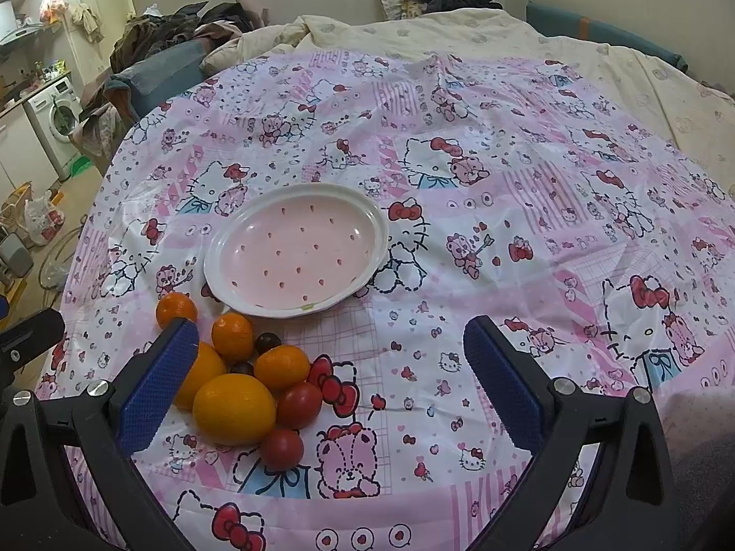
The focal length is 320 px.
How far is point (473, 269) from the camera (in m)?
0.29
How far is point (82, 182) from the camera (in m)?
1.85
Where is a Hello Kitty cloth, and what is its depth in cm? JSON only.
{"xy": [536, 210], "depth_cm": 31.7}
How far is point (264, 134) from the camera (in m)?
0.55
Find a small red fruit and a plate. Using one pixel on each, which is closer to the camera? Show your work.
Small red fruit: pixel (282, 447), depth ~ 17.8 cm
Plate: pixel (297, 250), depth ~ 36.1 cm
Depths: 17.8 < 36.1
Closer: small red fruit
